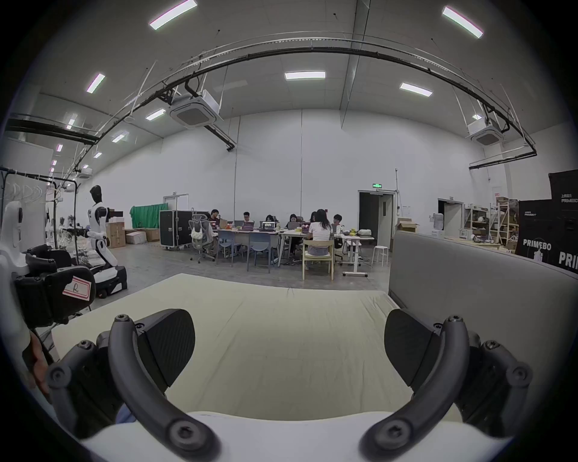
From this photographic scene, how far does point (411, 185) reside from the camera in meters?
5.451

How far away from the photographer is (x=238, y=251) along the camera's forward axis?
489.9 centimetres

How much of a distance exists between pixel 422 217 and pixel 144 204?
13553mm

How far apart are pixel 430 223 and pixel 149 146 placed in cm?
1456.5

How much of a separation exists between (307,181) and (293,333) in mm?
5731

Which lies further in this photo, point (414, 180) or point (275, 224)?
point (414, 180)

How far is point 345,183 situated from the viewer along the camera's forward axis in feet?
19.079

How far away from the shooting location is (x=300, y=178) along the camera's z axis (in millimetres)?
6005

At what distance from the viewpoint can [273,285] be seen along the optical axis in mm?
2682

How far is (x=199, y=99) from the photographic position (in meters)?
2.309

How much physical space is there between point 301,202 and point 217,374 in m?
5.866

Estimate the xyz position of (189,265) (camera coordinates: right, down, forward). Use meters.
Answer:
(-2.283, 0.783, 3.483)

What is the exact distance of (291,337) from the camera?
0.747 m

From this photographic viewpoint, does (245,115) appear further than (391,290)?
Yes

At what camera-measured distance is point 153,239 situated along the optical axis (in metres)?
6.126

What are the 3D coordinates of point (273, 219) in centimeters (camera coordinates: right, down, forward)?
(-46.9, -35.8, 519.4)

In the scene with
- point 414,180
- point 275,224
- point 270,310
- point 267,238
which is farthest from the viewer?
point 414,180

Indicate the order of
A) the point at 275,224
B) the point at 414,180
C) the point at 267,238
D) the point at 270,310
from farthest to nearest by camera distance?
the point at 414,180 > the point at 275,224 > the point at 267,238 > the point at 270,310

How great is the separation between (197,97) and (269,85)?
326.1 cm

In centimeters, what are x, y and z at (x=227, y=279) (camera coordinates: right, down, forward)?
(-109.1, 85.0, 282.8)

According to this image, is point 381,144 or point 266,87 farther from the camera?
point 381,144

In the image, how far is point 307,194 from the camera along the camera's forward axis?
6014mm

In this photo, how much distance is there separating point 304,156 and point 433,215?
577.8cm
